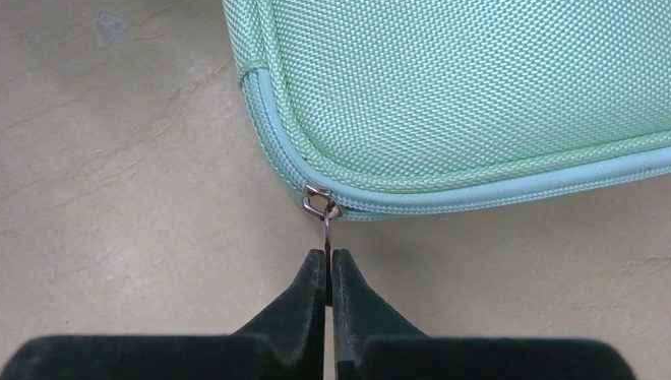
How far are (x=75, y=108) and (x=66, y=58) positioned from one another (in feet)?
0.082

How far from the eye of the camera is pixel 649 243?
0.736 feet

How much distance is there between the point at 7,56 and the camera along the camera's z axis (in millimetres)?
213

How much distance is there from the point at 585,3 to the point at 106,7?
0.208m

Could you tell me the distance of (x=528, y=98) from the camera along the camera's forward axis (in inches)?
5.08

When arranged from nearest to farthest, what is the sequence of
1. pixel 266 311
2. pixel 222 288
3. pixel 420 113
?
1. pixel 266 311
2. pixel 420 113
3. pixel 222 288

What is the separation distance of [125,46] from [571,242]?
0.794 feet

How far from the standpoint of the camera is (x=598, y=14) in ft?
0.431

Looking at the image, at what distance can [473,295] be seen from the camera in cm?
21.6

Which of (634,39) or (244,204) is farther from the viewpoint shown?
(244,204)

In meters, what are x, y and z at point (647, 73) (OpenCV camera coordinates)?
(0.091, -0.034, 0.130)

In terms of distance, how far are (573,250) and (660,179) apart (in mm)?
61

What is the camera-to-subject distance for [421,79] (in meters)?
0.130

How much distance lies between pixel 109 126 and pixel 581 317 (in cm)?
25.2

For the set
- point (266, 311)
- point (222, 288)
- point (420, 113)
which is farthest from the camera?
point (222, 288)

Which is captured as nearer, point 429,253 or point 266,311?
point 266,311

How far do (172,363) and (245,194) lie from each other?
0.605 feet

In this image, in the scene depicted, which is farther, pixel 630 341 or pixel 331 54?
pixel 630 341

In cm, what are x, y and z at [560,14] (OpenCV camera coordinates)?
(6.6, -5.1, 13.1)

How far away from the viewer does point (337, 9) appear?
0.431 feet

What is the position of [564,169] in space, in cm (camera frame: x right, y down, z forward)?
(6.7, -0.6, 12.8)

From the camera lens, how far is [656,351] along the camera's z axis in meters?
0.219

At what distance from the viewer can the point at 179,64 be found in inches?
8.58
